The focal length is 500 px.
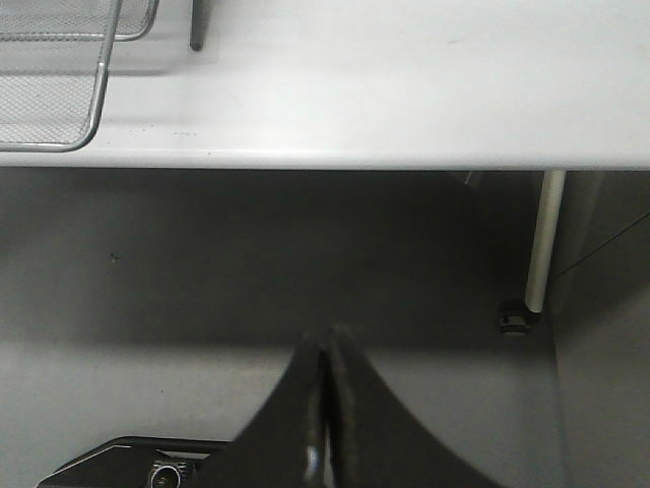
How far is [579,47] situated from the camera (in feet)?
1.550

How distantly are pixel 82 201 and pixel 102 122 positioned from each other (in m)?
0.789

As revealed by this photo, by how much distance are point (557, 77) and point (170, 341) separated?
2.834ft

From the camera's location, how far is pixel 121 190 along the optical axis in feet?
3.815

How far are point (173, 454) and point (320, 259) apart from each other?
469mm

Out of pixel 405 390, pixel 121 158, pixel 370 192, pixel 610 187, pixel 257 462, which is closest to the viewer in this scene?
pixel 257 462

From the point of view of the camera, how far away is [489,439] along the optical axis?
0.954 metres

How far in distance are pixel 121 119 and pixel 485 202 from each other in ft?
2.891

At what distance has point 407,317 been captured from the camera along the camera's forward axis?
1.046 metres

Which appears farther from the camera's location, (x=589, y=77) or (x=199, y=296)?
(x=199, y=296)

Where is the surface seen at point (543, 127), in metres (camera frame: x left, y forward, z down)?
(-0.189, 0.439, -0.093)

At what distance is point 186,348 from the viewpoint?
3.361 feet

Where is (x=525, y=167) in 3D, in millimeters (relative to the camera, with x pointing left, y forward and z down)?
(-171, 436, -58)

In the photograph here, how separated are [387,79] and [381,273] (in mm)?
661

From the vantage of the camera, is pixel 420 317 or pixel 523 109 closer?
pixel 523 109

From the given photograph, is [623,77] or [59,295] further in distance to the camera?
[59,295]

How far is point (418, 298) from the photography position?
1062 millimetres

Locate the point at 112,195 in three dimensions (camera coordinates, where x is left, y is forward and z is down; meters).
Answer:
(0.502, 1.159, -0.087)

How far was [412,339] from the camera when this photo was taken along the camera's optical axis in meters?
1.029

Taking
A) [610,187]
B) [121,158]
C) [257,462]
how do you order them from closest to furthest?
[257,462]
[121,158]
[610,187]

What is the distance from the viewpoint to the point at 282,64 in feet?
1.560

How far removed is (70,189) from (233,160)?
0.896 m

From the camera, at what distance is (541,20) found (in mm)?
486
